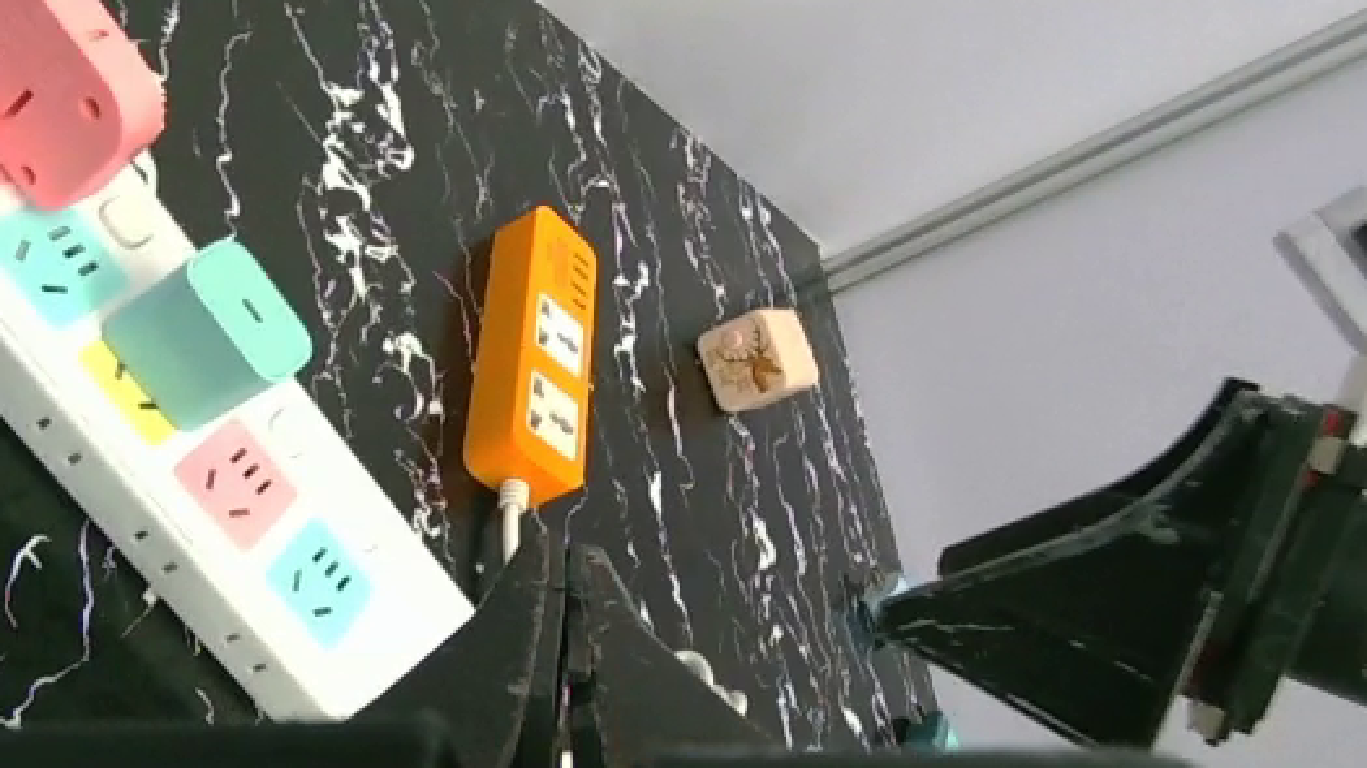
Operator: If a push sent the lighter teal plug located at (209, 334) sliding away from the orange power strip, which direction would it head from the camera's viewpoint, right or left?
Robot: Left.
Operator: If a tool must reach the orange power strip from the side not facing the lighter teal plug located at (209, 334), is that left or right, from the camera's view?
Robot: Right.
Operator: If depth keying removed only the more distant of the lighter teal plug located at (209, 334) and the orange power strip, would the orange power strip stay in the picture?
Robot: No.
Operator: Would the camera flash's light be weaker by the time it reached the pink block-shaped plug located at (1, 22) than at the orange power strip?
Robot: No.
